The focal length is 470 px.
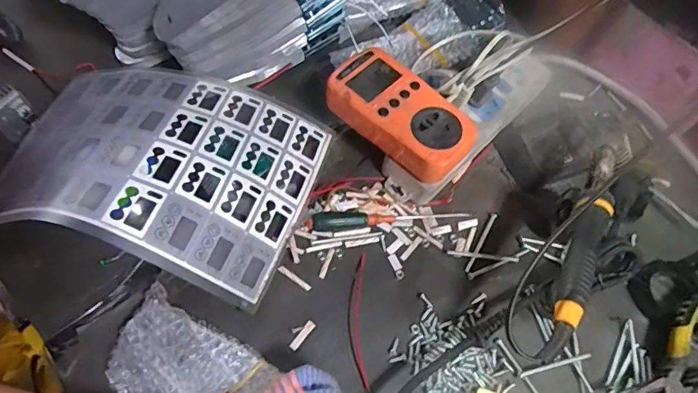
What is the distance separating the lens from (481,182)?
0.448 m

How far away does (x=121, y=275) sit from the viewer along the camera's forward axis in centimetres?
38.5

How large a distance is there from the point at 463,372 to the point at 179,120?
30.6 centimetres

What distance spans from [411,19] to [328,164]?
0.198 metres

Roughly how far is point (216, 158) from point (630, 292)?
1.222 feet

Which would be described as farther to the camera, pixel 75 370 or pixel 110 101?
pixel 110 101

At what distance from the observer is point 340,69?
1.346ft

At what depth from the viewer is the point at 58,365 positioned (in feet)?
1.175

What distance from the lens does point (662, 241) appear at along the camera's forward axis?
1.454ft

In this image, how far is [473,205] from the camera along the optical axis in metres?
0.434

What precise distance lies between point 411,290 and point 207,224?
17.3cm

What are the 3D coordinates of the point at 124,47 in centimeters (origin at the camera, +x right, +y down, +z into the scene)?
(-22.2, -14.7, 46.6)

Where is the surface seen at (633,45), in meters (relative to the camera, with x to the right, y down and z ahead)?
(0.279, -0.148, 0.464)

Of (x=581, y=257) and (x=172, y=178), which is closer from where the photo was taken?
(x=581, y=257)

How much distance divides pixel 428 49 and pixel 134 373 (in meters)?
0.390

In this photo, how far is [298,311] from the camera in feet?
1.241

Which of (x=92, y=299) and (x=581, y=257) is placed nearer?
(x=581, y=257)

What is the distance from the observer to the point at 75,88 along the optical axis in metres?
0.446

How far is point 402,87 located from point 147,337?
283 millimetres

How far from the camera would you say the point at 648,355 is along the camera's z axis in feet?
1.257

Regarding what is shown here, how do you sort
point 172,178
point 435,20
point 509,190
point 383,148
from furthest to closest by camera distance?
1. point 435,20
2. point 509,190
3. point 383,148
4. point 172,178

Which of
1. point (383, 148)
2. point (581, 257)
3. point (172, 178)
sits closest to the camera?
point (581, 257)

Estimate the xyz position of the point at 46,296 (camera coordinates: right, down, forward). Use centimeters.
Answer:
(-24.8, 8.2, 38.7)
